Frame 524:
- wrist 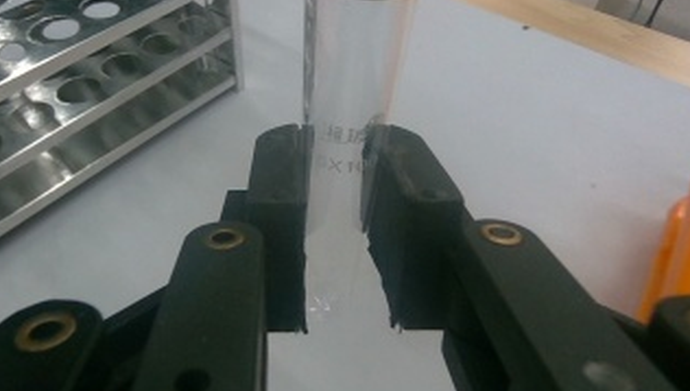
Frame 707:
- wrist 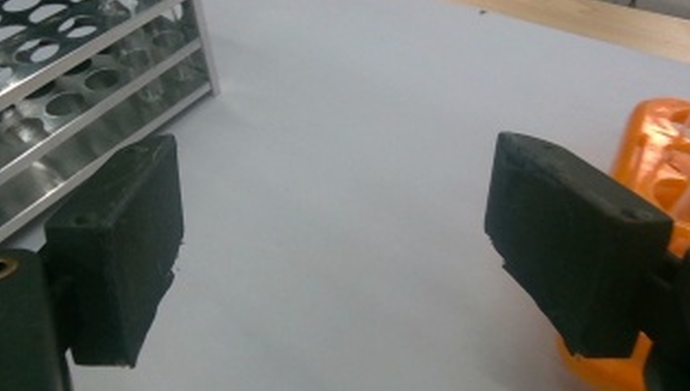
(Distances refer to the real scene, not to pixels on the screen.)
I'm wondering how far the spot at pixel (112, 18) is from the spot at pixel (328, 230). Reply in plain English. Around 14.5cm, point to point.
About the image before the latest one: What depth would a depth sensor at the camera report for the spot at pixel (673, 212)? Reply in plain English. It's 21.6cm away.
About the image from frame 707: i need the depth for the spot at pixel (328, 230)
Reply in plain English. Depth: 22.6cm.
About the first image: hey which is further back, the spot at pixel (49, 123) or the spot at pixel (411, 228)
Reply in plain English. The spot at pixel (49, 123) is further.
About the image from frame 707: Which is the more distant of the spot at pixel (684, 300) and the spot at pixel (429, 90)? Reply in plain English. The spot at pixel (429, 90) is further.
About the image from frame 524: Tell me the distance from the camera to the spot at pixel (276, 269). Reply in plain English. It's about 7.9cm away.
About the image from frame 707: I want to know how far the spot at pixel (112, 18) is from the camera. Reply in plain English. It's 21.4cm away.
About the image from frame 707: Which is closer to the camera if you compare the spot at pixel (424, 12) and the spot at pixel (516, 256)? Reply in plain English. The spot at pixel (516, 256) is the nearer one.
